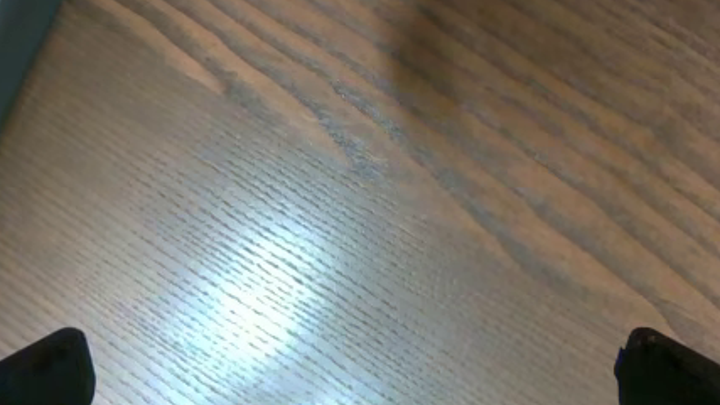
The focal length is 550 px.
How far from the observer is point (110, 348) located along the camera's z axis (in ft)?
0.809

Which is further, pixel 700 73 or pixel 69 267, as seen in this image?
pixel 69 267

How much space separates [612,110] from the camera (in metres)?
0.203

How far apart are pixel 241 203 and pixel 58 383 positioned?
14.0 centimetres

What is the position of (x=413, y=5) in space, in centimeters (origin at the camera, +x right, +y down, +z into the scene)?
(2.0, -7.5, 20.4)

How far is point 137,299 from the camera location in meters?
0.240

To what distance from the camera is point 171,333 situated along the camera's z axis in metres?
0.241

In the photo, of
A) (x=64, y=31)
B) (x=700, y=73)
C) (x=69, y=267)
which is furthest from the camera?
(x=69, y=267)

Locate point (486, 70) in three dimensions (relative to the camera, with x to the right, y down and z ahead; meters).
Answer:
(0.048, -0.050, 0.205)

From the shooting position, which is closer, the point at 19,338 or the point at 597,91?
the point at 597,91

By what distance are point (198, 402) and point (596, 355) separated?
169 millimetres

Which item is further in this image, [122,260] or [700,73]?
[122,260]

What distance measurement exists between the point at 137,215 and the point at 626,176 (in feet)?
0.649

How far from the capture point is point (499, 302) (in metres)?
0.222

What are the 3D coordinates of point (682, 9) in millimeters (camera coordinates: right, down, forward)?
(116, -70, 193)

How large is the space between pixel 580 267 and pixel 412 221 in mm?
67

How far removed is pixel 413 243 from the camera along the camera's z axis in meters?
0.221

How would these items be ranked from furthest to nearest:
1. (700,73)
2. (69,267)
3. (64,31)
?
(69,267) > (64,31) > (700,73)

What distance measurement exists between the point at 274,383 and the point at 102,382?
8.1cm

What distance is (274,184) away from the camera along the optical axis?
0.223m

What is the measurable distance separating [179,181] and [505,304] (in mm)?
142

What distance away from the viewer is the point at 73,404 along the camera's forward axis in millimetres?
95

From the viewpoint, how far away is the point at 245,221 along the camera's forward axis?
0.228m
